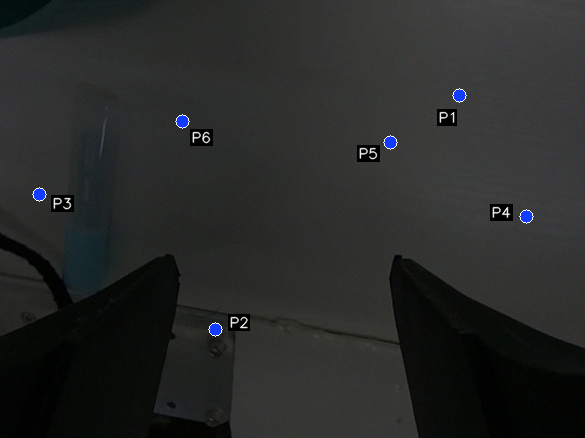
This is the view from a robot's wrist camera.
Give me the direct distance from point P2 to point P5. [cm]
About 15.5 cm.
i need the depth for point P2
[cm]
About 29.8 cm.
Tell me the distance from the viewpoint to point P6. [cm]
About 25.0 cm.
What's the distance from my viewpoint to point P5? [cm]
About 23.8 cm.
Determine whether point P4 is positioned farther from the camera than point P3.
No.
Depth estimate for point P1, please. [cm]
About 22.4 cm.
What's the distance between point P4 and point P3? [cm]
About 27.3 cm.
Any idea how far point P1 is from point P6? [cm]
About 13.9 cm.
